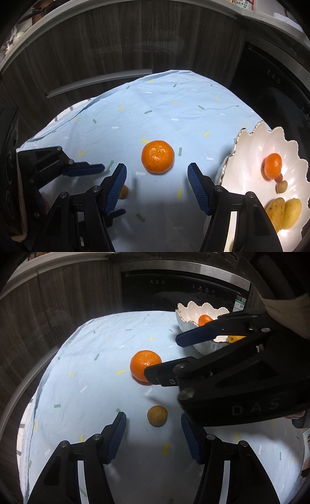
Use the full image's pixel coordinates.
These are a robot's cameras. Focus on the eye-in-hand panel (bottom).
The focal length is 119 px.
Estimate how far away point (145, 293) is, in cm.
44.5
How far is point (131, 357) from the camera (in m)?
0.20
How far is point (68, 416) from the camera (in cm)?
12.4
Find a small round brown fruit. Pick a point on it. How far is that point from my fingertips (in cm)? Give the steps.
Where the fingertips would meet: at (153, 414), depth ~ 13.1 cm
Small round brown fruit: at (157, 415), depth ~ 12.0 cm
Ahead = object depth - fingertip depth = 12.0 - 13.1 = -1.1 cm
Right of the fingertips ~ 0.4 cm
Down from the fingertips ~ -0.2 cm
Straight-line distance = sqrt(ahead**2 + right**2 + down**2) = sqrt((-1.1)**2 + 0.4**2 + (-0.2)**2) = 1.2 cm
